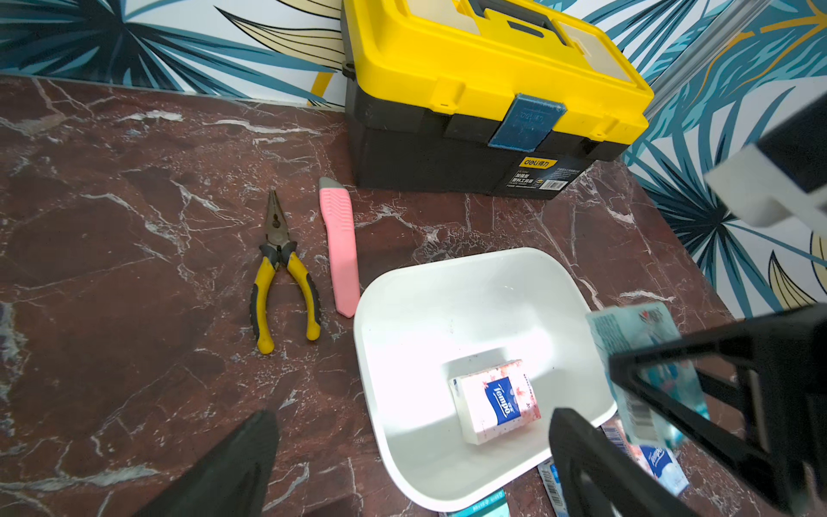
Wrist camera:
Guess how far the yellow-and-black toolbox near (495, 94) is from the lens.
Roughly 270 mm from the viewpoint.
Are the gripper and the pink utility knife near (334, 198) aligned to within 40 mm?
No.
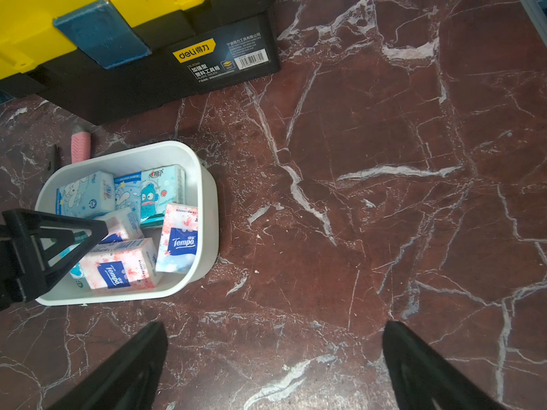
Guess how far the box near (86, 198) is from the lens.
Roughly 294 mm from the viewpoint.
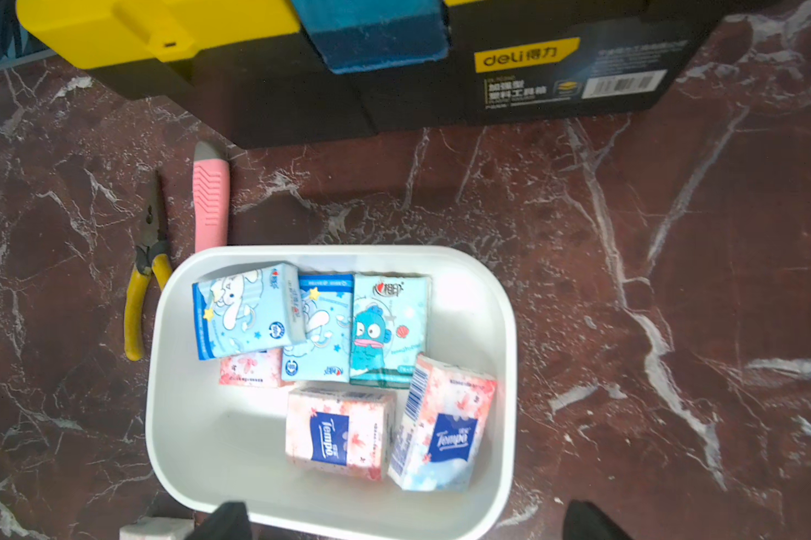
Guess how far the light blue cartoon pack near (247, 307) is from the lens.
Roughly 252 mm from the viewpoint.
